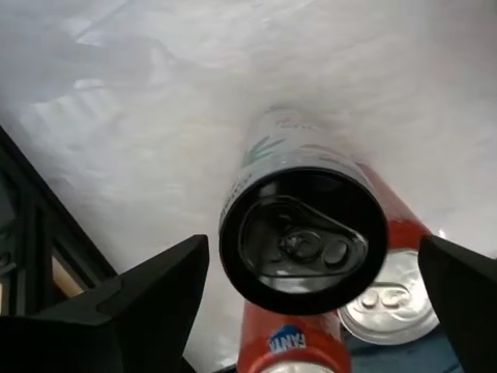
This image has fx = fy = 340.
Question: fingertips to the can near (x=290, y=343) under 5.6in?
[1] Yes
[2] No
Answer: [1]

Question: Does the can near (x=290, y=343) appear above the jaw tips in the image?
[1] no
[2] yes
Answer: [1]

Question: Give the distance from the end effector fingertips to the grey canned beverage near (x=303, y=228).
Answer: 0.8cm.

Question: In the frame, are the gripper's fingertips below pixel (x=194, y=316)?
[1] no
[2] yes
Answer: [1]

